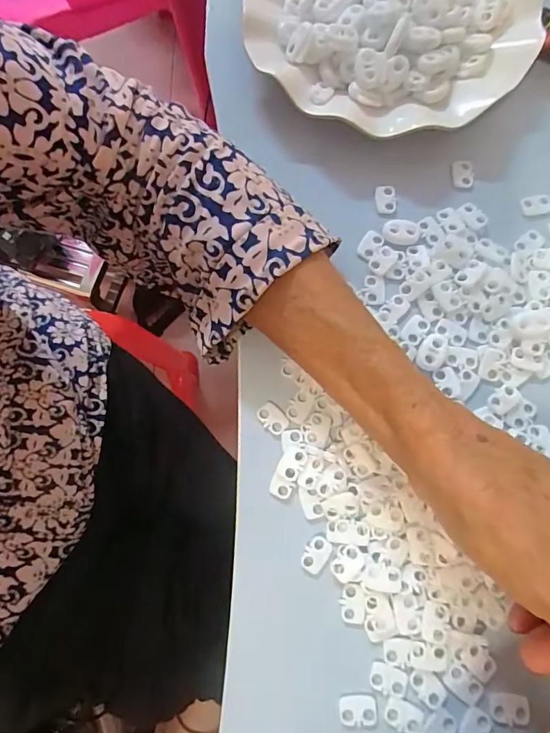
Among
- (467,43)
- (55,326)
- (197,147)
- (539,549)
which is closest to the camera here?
(539,549)

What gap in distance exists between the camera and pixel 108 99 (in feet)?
0.67

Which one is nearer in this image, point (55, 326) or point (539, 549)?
point (539, 549)

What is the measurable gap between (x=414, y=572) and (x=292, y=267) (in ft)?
0.55

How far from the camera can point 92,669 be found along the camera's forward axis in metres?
0.36

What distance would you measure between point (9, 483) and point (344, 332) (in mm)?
257

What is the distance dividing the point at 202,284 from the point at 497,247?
0.18 meters

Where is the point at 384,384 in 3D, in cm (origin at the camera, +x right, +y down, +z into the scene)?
(4.7, 0.7, 19.8)

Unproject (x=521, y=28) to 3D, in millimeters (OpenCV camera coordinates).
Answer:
(156, -215, 286)

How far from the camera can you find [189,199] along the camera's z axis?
221 mm

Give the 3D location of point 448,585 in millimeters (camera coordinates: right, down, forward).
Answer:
(87, 110, 235)

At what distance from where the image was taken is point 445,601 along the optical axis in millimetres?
236

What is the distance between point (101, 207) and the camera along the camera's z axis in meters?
0.24

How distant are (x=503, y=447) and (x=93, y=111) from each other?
0.765 feet

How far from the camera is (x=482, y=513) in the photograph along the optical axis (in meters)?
0.17

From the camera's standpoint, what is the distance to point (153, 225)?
0.23 m

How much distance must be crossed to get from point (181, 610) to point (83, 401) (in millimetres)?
194

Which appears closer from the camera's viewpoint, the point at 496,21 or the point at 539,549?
the point at 539,549

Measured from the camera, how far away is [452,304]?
0.27 metres

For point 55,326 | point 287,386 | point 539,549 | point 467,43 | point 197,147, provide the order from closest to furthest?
point 539,549 < point 197,147 < point 287,386 < point 467,43 < point 55,326

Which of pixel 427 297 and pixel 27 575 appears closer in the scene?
pixel 427 297

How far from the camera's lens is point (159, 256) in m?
0.24

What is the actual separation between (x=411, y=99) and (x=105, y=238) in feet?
0.68
